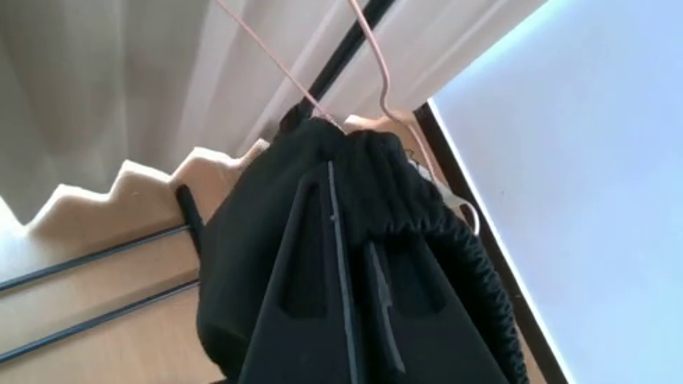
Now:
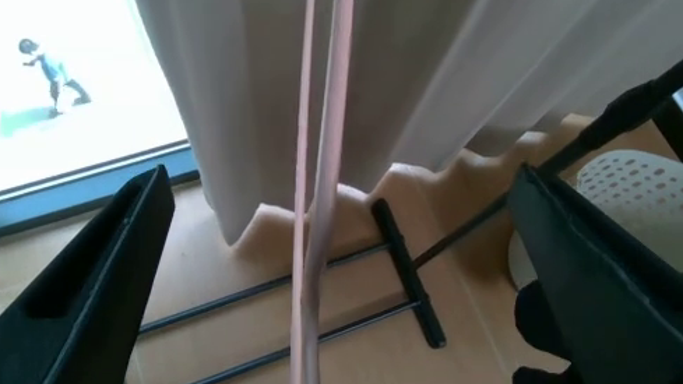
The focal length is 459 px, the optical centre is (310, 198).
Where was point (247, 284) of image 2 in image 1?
[45, 264]
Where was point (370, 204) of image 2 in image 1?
[174, 188]
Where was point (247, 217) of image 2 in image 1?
[42, 197]
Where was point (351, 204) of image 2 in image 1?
[154, 186]
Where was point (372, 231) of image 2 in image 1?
[175, 213]
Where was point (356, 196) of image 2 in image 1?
[159, 178]
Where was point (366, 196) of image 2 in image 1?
[169, 178]
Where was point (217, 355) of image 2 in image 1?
[6, 335]
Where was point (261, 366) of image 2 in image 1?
[55, 342]
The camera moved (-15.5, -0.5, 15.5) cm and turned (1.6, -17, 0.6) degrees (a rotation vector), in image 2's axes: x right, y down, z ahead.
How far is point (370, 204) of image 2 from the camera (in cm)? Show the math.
In image 1: (174, 188)
Lens distortion: small
Corrected for the turn = (174, 188) rotated by (-1.6, 17, -0.6) degrees = (314, 202)
Parallax in x = 314 - 370 = -56 px
Pixels from centre = 314 - 310 = 4 px
Depth = (focal length * move right - pixels from centre * move ahead) / parallax = (459 * (-15.5) - 4 * 15.5) / (-56) = (-7114.5 - 62) / (-56) = -7176.5 / (-56) = 128.2 cm
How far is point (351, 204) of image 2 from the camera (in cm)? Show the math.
In image 1: (154, 186)
Lens distortion: small
Corrected for the turn = (154, 186) rotated by (-1.6, 17, -0.6) degrees = (296, 200)
Parallax in x = 296 - 351 = -55 px
Pixels from centre = 296 - 310 = -14 px
Depth = (focal length * move right - pixels from centre * move ahead) / parallax = (459 * (-15.5) - (-14) * 15.5) / (-55) = (-7114.5 - (-217)) / (-55) = -6897.5 / (-55) = 125.4 cm
